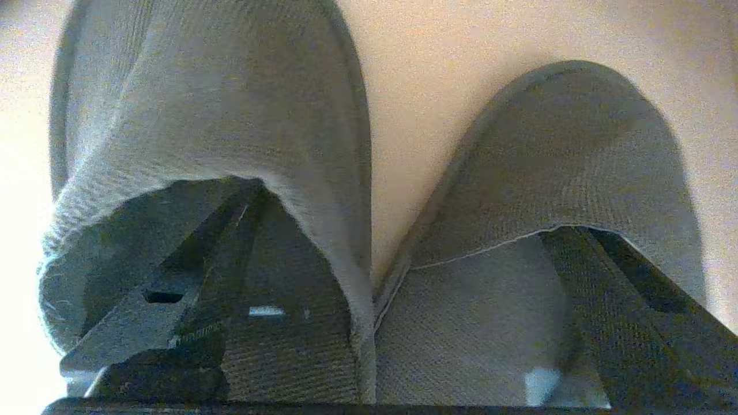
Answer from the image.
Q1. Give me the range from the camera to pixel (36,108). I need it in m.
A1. Roughly 0.128 meters

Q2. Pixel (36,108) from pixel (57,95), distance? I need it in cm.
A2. Roughly 0.8 centimeters

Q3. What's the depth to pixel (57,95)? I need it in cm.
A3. Roughly 12.8 centimeters

